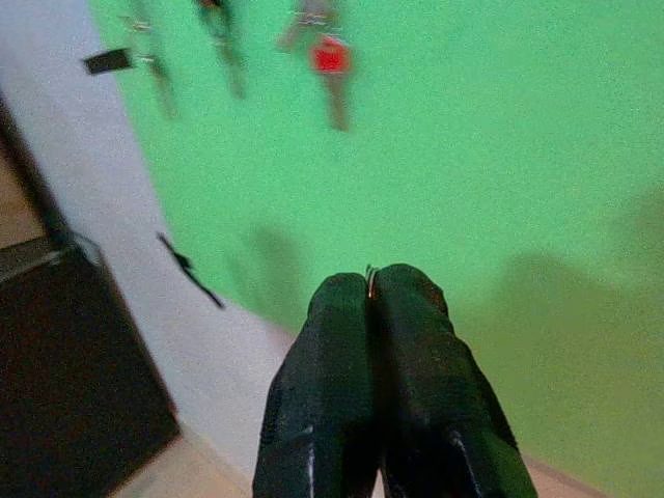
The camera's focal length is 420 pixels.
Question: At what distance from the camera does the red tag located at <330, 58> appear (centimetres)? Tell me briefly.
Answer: 22cm, roughly.

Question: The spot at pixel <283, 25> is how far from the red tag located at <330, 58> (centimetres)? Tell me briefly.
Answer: Approximately 4cm.

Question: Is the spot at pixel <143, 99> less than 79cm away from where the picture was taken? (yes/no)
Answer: Yes.

